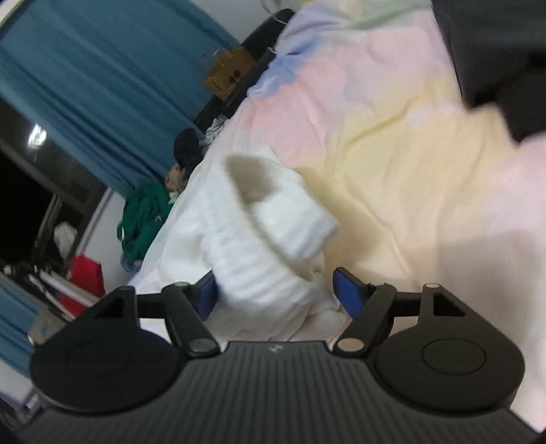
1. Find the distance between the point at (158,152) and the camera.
1557 millimetres
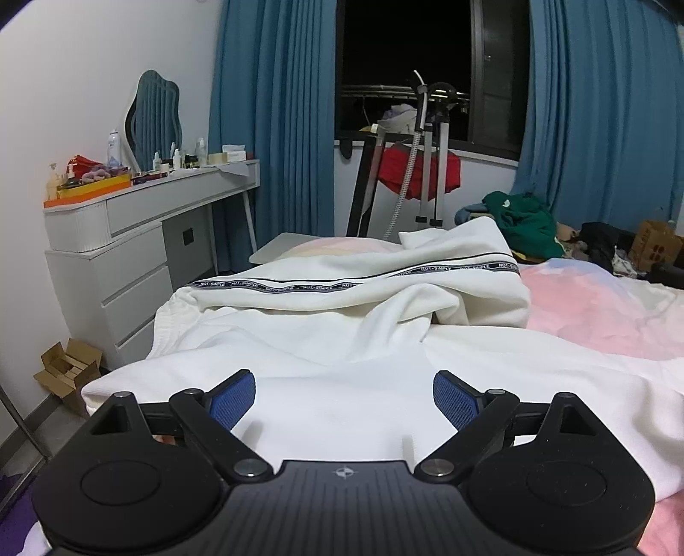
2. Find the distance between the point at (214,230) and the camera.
2058 millimetres
